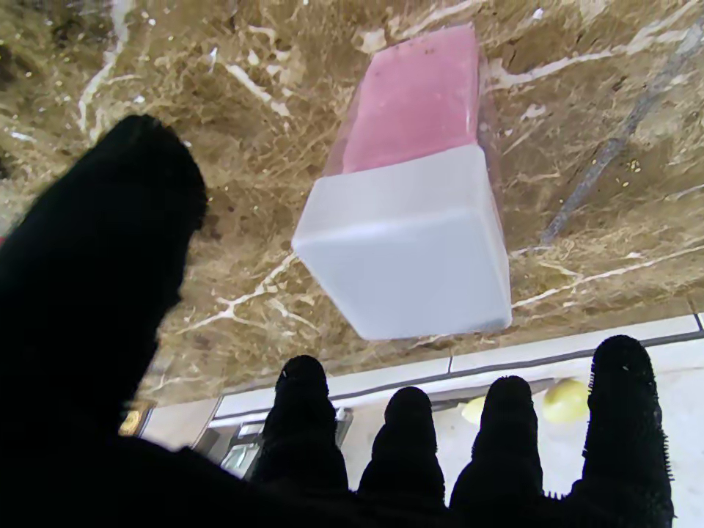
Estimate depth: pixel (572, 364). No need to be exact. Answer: Around 37 cm.
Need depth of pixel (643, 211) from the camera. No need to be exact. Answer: 26 cm.
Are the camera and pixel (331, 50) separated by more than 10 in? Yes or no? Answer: No
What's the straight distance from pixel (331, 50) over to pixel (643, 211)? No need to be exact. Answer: Roughly 23 cm.
